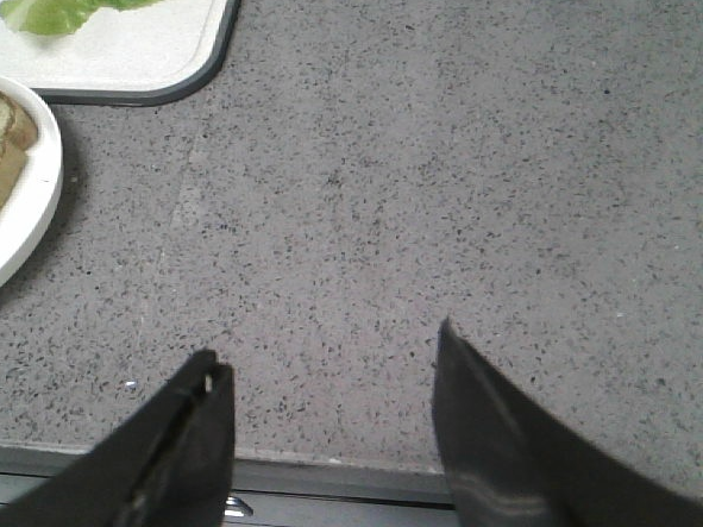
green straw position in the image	not in view
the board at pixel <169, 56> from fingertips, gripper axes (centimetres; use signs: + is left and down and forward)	+10, -4, +29
